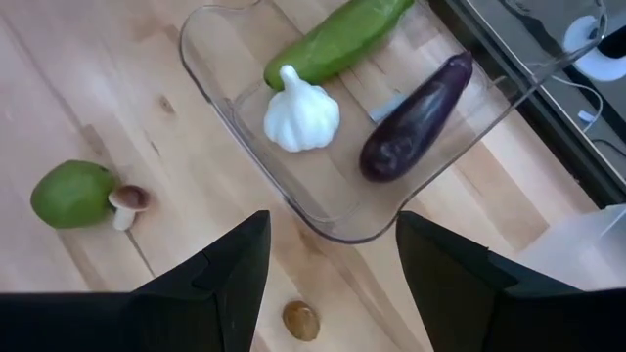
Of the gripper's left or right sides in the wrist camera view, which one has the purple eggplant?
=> right
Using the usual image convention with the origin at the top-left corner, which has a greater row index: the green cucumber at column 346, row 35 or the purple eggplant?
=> the purple eggplant
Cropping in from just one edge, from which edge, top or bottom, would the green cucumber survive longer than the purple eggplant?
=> bottom
